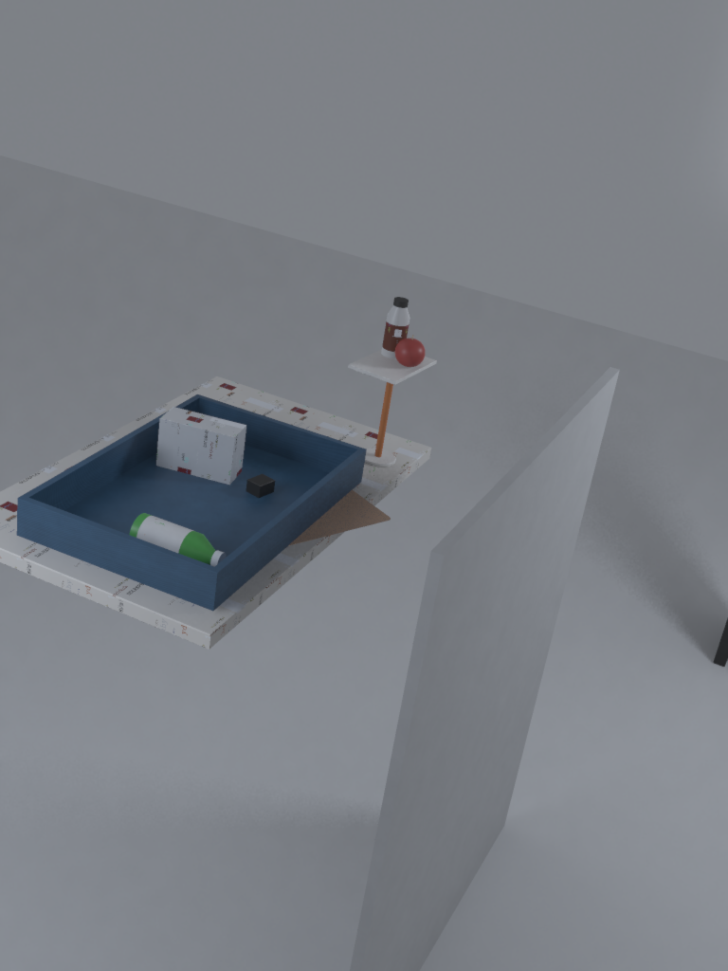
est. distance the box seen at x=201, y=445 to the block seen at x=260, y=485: 0.5 ft.
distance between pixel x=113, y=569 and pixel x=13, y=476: 7.6 ft.
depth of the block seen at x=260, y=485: 8.0 ft.
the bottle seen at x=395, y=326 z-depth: 8.5 ft.
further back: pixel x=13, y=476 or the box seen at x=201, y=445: Pixel x=13, y=476.
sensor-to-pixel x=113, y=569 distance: 7.1 ft.
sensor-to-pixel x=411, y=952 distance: 8.2 ft.
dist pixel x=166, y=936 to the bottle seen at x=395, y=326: 4.5 ft.
